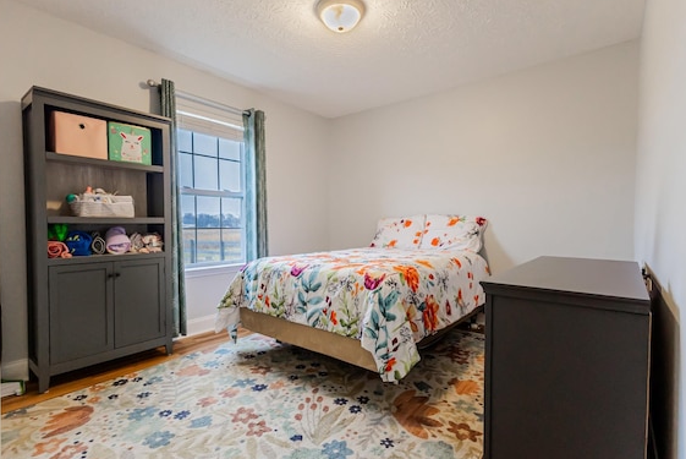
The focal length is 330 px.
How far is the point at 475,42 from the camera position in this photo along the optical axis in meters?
2.65

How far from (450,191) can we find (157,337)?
3093mm

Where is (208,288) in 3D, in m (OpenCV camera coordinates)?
(-1.33, 0.58, 3.31)

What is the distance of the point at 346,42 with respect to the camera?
2623 mm

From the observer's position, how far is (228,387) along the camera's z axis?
2111 millimetres

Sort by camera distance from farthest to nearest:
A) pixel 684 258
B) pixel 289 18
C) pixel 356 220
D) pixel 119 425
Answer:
pixel 356 220 → pixel 289 18 → pixel 119 425 → pixel 684 258

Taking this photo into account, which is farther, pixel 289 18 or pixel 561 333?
pixel 289 18

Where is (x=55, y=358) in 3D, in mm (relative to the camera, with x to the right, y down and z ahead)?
(-1797, 800, 2096)

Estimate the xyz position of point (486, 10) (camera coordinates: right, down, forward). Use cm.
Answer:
(97, -149, 223)

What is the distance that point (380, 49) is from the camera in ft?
8.98

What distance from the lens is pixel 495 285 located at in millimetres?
1133

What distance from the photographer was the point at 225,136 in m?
3.44

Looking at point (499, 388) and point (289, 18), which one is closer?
point (499, 388)

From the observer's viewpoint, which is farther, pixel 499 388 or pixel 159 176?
pixel 159 176

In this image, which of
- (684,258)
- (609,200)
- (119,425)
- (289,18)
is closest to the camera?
(684,258)

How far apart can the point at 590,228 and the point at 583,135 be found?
0.81 m

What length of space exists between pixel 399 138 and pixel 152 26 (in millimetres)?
2684

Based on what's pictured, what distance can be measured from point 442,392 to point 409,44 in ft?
8.38

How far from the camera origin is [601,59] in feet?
9.18

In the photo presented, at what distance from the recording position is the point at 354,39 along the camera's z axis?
2.58 m

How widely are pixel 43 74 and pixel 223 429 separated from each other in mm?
2640

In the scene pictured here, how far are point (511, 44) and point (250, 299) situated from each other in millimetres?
2919

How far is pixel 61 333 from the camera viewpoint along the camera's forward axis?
6.97 ft
